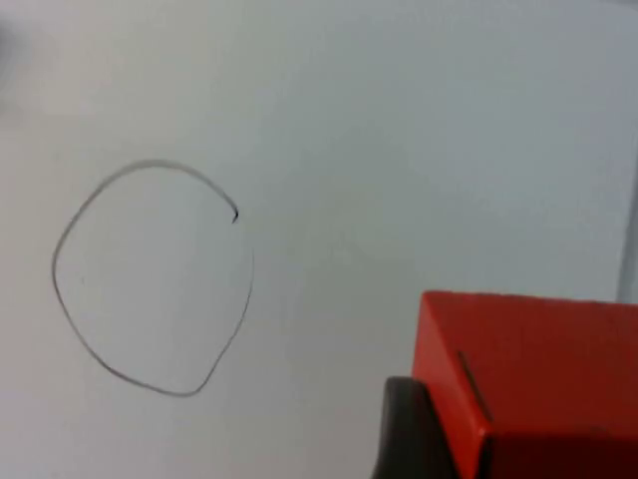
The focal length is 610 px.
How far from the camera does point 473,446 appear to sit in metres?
0.083

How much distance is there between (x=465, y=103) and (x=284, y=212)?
118 mm

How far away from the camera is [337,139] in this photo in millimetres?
341

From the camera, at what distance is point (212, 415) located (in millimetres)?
322

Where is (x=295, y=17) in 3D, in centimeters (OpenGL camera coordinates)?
(-1.3, 13.7, -35.1)

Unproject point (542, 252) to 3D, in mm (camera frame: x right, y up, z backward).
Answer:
(121, 2, -329)

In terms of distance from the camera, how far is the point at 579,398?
8.9cm

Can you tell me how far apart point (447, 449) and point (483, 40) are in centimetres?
30.7

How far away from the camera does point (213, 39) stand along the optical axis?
351 mm

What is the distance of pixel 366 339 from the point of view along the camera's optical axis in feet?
1.066

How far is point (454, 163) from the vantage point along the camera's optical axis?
1.104ft

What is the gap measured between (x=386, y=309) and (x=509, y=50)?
0.162 m

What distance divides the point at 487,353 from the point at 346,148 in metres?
0.252

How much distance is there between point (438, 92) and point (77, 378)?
9.91 inches

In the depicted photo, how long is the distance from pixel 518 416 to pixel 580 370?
0.061ft

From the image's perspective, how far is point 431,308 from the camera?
0.118m

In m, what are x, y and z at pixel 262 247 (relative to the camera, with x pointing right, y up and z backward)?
(-0.030, 0.005, -0.334)

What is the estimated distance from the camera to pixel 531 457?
8.2cm
